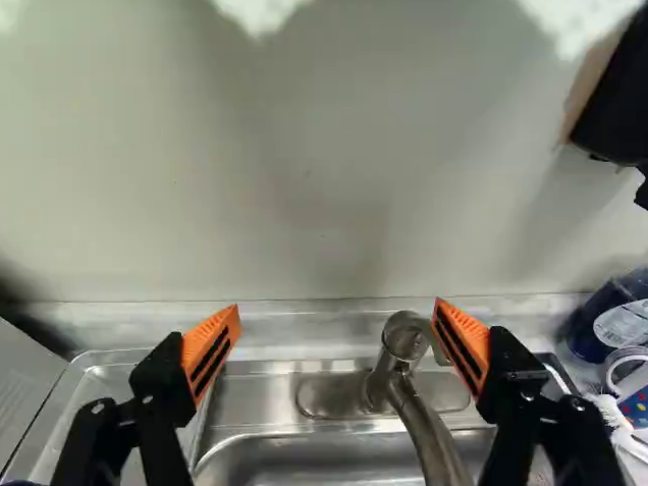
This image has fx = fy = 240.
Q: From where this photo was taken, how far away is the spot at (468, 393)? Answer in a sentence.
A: The spot at (468, 393) lies at roughly 349 millimetres from the camera.
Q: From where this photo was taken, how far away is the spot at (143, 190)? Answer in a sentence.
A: The spot at (143, 190) lies at roughly 256 millimetres from the camera.
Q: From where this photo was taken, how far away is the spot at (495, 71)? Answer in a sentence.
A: The spot at (495, 71) lies at roughly 190 millimetres from the camera.
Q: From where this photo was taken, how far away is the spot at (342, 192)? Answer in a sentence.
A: The spot at (342, 192) lies at roughly 258 millimetres from the camera.
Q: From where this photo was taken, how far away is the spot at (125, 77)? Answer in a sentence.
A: The spot at (125, 77) lies at roughly 194 millimetres from the camera.
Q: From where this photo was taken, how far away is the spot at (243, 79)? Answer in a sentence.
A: The spot at (243, 79) lies at roughly 195 millimetres from the camera.
